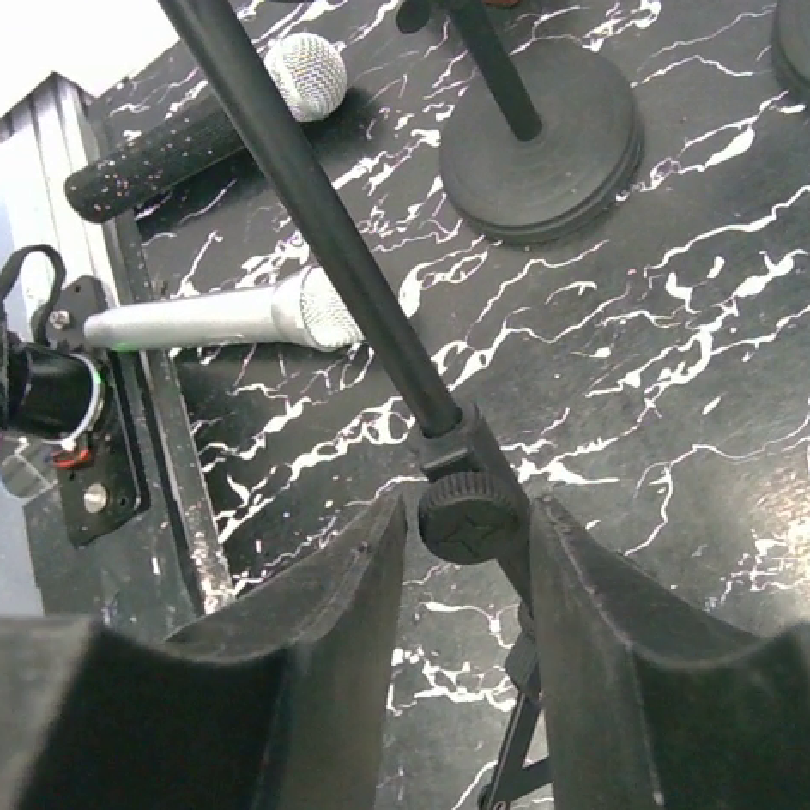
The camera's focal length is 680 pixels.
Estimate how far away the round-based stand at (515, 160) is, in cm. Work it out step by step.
Actual span ≈ 11.1 cm
Opposite edges: (451, 201), (630, 89)
Span in the image = √((630 − 451)² + (201 − 89)²) = 211 px
Depth = focal length × actual span / span in the image = 680 × 11.1 / 211 = 35.8 cm
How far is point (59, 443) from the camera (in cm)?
46.5
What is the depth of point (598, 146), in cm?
35.0
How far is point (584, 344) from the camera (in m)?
0.348
